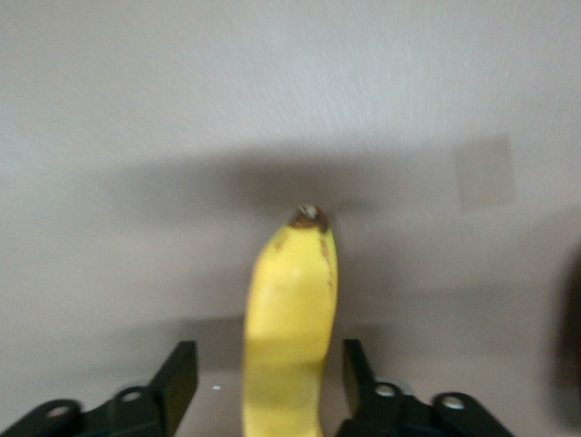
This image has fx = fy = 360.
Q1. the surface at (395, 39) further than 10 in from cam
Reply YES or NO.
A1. NO

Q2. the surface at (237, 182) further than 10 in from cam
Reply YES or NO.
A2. NO

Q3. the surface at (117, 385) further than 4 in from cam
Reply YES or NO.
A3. YES

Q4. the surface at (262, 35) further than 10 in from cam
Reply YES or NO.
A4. NO

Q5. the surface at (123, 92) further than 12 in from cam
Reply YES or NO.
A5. NO

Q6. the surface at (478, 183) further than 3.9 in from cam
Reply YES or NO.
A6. YES

